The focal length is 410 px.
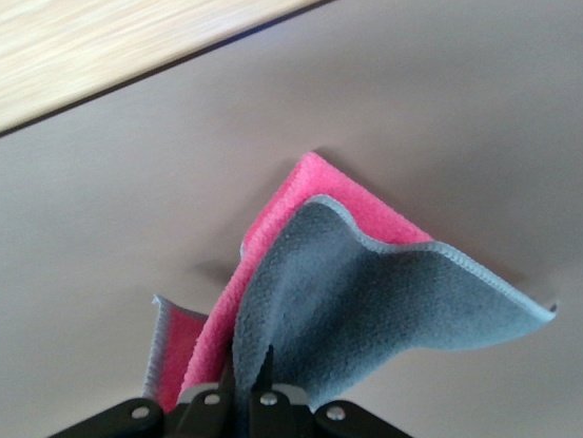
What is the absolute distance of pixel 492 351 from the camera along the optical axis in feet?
0.80

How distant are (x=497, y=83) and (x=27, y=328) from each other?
277 mm

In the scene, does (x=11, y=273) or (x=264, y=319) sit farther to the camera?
(x=11, y=273)

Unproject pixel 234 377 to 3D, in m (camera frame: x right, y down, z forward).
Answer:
(-0.019, 0.051, 0.131)

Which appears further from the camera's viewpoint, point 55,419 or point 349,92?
point 55,419

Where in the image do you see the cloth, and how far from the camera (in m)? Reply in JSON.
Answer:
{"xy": [363, 292], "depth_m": 0.190}

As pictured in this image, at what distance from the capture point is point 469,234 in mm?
216

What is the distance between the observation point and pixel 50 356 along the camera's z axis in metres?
0.23

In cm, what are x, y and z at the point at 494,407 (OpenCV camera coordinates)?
(12.9, 12.0, 26.1)

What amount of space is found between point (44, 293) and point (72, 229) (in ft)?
0.15

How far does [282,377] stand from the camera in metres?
0.17

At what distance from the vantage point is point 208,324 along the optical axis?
0.501ft

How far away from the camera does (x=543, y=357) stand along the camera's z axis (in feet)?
0.81

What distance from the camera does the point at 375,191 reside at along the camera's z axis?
205mm

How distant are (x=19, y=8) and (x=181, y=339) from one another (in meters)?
0.15

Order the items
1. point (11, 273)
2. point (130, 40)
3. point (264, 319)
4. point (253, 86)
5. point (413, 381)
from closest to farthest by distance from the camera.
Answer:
point (264, 319) < point (130, 40) < point (253, 86) < point (11, 273) < point (413, 381)

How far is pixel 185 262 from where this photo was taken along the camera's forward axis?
0.706 ft
